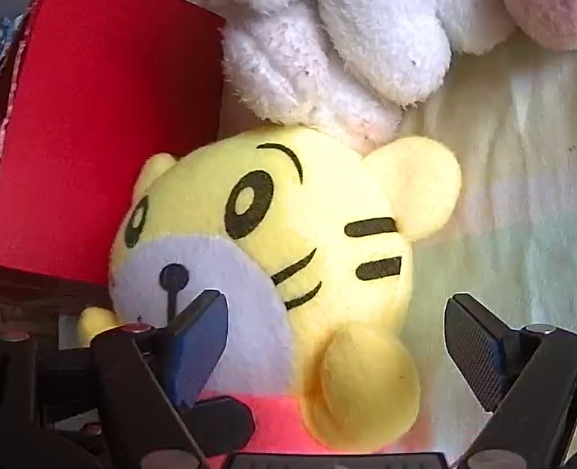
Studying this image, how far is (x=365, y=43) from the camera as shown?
0.537ft

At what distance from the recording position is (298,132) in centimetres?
18.3

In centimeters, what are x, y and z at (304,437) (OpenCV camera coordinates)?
(0.4, 6.3, 16.6)

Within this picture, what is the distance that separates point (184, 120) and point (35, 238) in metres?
0.118

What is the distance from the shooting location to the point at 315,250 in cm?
16.3

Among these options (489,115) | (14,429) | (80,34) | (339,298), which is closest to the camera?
(14,429)

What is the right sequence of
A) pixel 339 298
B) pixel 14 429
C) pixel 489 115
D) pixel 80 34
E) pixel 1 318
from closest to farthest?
1. pixel 14 429
2. pixel 339 298
3. pixel 489 115
4. pixel 80 34
5. pixel 1 318

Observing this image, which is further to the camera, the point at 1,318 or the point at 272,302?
the point at 1,318

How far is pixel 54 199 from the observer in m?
0.273

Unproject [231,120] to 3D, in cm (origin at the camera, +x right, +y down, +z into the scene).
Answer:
(-3.4, -6.7, 32.9)

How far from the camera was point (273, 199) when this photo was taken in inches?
6.67

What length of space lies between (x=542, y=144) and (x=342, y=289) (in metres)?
0.079

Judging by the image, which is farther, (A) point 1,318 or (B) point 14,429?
(A) point 1,318

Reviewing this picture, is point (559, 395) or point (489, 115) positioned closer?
point (559, 395)

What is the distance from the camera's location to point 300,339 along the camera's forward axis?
16.3cm

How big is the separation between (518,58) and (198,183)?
11.9 cm

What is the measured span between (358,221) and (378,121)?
40 mm

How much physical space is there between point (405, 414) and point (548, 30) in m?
0.121

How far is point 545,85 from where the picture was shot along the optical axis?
165mm

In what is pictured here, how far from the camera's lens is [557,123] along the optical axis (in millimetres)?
160

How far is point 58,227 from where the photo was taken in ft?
0.893

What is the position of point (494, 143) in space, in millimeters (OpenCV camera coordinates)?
(70, -30, 179)

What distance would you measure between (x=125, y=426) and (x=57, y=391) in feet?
0.074
